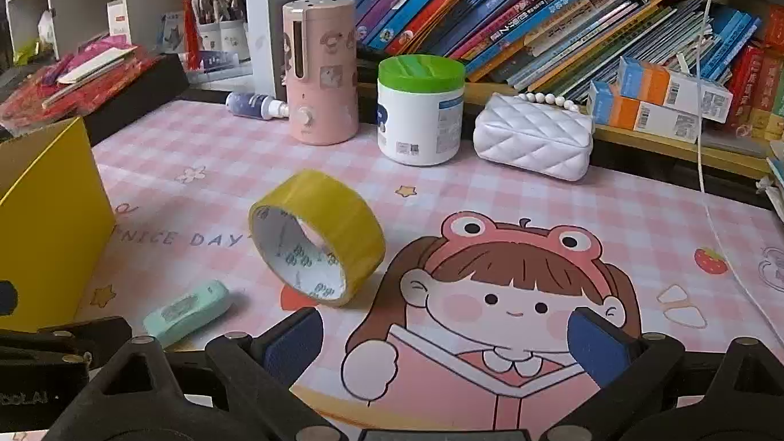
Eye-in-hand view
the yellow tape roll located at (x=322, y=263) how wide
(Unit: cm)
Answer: About 8.3 cm, judging by the image.
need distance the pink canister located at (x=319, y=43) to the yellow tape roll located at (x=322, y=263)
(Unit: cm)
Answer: roughly 24.0 cm
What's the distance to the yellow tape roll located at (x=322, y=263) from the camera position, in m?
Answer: That's 0.314 m.
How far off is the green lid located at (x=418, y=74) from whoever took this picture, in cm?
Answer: It's 40.6 cm away.
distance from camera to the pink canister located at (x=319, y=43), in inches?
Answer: The pink canister located at (x=319, y=43) sits about 16.2 in away.
